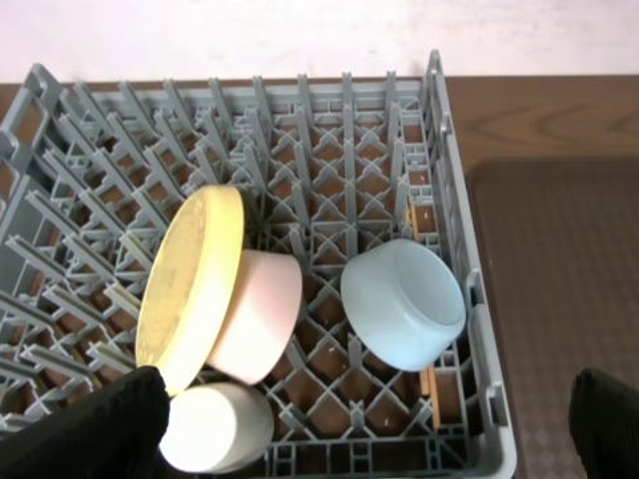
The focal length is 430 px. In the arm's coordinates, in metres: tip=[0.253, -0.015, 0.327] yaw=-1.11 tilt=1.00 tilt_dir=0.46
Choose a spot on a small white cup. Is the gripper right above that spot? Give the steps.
Small white cup: at (402, 297)
Going straight down, the gripper lands at: (358, 473)
Offset right in the image ~ 0.033 m
Offset up in the image ~ 0.118 m
Image right, in the arm's axes = (cos(yaw), sin(yaw)) = (cos(-1.11), sin(-1.11)) = (0.445, -0.896)
Image up, in the arm's axes = (-sin(yaw), cos(yaw)) = (0.896, 0.445)
Move = offset right * image right + offset up * image up = 0.033 * (0.445, -0.896) + 0.118 * (0.896, 0.445) = (0.120, 0.023) m
Goal = tip + move = (0.253, -0.015) + (0.120, 0.023) = (0.373, 0.008) m
Distance to move = sqrt(0.120**2 + 0.023**2) = 0.122 m
Lined up (within 0.02 m)? 0.122 >= 0.02, so no
